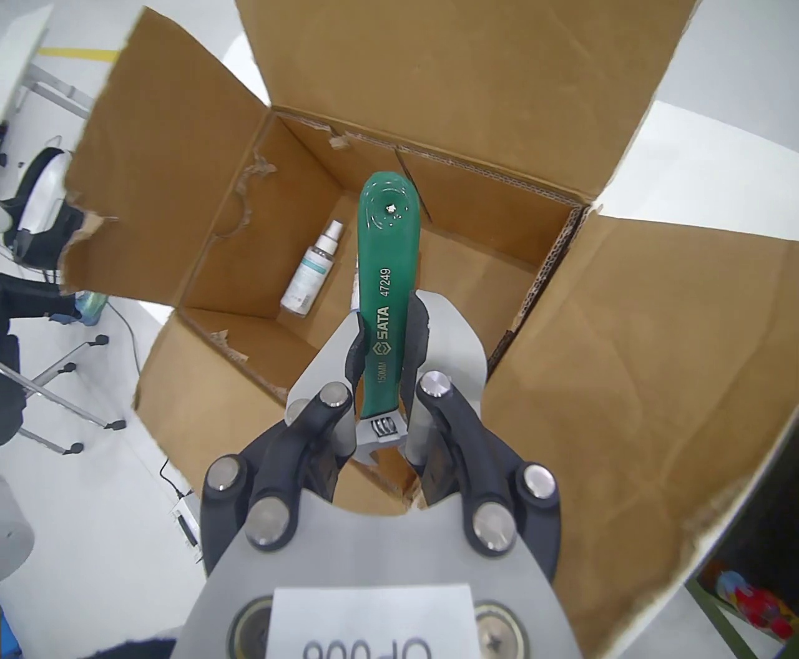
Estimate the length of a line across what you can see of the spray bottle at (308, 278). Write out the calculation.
Real span: about 14.1 cm
Edge pixels: (291, 312), (339, 221)
Span in the image = sqrt((339 - 291)^2 + (312 - 221)^2) = 103 px
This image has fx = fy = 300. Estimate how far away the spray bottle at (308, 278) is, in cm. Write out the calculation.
Depth = focal length * real span / span in the image = 300 * 14.1 / 103 = 41.1 cm
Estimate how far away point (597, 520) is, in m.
0.137
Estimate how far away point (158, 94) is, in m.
0.224
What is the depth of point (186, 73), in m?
0.231
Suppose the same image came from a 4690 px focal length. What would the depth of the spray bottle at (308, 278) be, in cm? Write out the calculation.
Depth = focal length * real span / span in the image = 4690 * 14.1 / 103 = 642.0 cm
